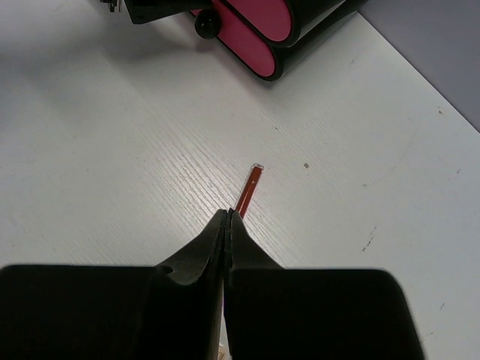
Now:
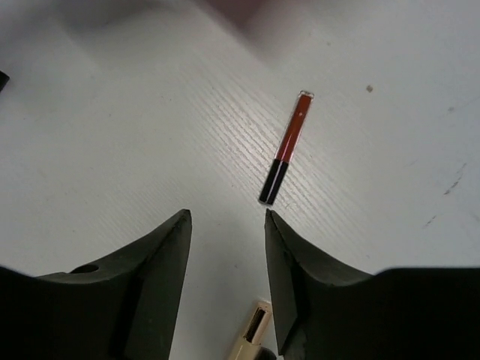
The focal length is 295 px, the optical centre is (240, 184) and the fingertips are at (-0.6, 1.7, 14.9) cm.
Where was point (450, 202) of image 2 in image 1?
[366, 257]
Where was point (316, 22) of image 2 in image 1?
[267, 111]
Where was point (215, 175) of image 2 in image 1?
[179, 228]
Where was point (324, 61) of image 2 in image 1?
[272, 141]
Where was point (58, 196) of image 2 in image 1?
[25, 242]
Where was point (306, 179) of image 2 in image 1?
[256, 235]
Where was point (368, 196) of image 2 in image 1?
[305, 251]
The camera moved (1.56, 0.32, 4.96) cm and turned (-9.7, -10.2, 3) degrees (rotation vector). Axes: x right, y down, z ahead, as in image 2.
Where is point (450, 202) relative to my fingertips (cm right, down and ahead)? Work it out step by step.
In image 1: (366, 257)
Lens distortion: small, but the parallax is too slight for a reliable depth
Depth by eye ~ 25.2 cm
Right of the camera ~ 18.2 cm
Down from the camera ~ 1.6 cm
Offset = (right, down, depth) - fingertips = (18.2, 1.6, 25.2) - (-0.6, 1.7, 14.9) = (18.8, -0.1, 10.3) cm
Between the fingers? no
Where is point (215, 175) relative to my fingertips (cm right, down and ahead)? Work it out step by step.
In image 1: (179, 228)
Lens distortion: small
Corrected for the turn = (179, 228) rotated by (9.7, 10.2, -3) degrees = (234, 179)
Parallax in x = 234 - 215 = 19 px
Pixels from centre = 234 - 240 = -6 px
Depth = (focal length * move right - pixels from centre * move ahead) / parallax = (295 * 1.56 - (-6) * 4.96) / 19 = (460.2 - (-29.76)) / 19 = 489.96 / 19 = 25.8 cm
Right of the camera = (x - centre x) * depth / focal length = (215 - 240) * 25.8 / 295 = -2.2 cm
Down from the camera = (y - centre y) * depth / focal length = (175 - 184) * 25.8 / 295 = -0.8 cm
Offset = (right, down, depth) - fingertips = (-2.2, -0.8, 25.8) - (-0.6, 1.7, 14.9) = (-1.6, -2.5, 10.9) cm
Between the fingers? no
